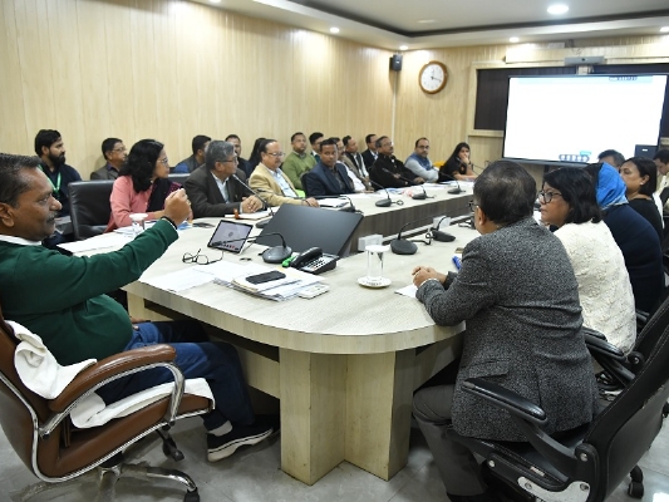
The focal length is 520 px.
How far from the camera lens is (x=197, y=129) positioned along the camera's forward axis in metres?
5.55

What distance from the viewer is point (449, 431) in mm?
1495

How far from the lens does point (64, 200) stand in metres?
4.13

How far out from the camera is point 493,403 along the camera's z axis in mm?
1254

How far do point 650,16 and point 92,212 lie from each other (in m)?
6.18

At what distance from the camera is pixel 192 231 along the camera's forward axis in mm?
2725

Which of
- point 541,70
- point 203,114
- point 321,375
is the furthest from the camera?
point 541,70

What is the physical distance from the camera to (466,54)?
25.2 ft

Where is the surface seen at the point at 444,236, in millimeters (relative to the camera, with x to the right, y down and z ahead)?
(555, -73, 2615)

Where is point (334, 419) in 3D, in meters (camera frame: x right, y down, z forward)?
(0.00, 0.59, 1.84)

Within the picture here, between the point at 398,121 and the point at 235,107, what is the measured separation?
346 centimetres

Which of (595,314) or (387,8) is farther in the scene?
(387,8)

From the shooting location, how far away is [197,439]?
81.2 inches

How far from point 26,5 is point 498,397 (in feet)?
15.0

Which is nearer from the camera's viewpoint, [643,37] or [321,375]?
[321,375]

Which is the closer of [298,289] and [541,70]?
[298,289]

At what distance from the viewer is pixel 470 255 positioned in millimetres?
1425

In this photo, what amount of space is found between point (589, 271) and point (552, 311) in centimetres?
61

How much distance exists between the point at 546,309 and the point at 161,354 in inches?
40.5

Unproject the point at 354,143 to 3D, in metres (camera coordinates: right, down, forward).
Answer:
(0.28, -1.49, 7.28)

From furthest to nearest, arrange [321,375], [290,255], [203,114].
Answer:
[203,114], [290,255], [321,375]

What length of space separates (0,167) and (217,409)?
1.01 m

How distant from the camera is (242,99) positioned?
598cm
